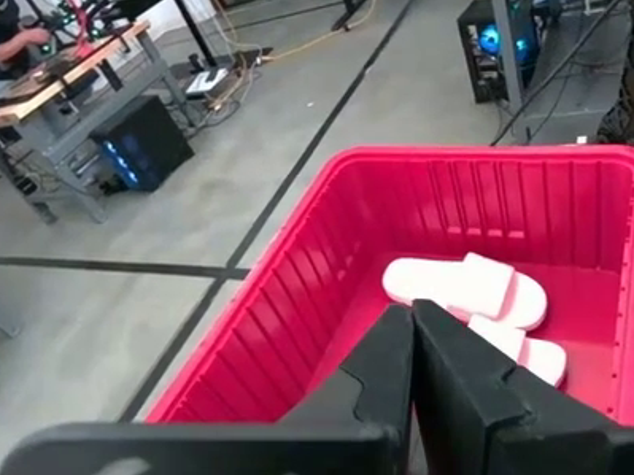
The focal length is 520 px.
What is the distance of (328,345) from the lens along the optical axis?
0.779m

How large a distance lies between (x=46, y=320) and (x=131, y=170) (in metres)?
1.110

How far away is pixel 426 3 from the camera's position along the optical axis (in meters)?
4.190

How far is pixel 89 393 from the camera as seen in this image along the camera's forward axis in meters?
2.167

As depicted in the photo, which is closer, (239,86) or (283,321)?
(283,321)

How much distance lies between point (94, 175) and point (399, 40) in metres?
2.373

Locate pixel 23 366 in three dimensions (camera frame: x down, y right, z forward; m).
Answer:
(0.594, -1.347, 2.501)

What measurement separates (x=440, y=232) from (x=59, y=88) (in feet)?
10.004

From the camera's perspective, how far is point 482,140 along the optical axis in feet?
8.027

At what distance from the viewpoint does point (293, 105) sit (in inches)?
143.68

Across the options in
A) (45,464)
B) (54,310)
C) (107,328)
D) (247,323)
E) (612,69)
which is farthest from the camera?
(54,310)

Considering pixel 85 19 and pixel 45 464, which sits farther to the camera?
pixel 85 19

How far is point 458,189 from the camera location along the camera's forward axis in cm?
72.9

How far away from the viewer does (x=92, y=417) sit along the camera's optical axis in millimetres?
2047

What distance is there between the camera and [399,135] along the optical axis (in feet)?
9.144

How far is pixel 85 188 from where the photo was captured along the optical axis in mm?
3418

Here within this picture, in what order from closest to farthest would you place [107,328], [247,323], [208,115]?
[247,323], [107,328], [208,115]

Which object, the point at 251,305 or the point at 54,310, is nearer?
the point at 251,305

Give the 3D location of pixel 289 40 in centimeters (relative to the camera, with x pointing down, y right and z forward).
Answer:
(-180.7, -23.5, 475.6)

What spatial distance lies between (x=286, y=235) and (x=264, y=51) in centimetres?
435.8

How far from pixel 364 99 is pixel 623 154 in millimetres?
2814

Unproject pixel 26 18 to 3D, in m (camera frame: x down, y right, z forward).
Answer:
(-1.483, -1.952, 3.657)

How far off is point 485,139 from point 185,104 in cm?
238.0
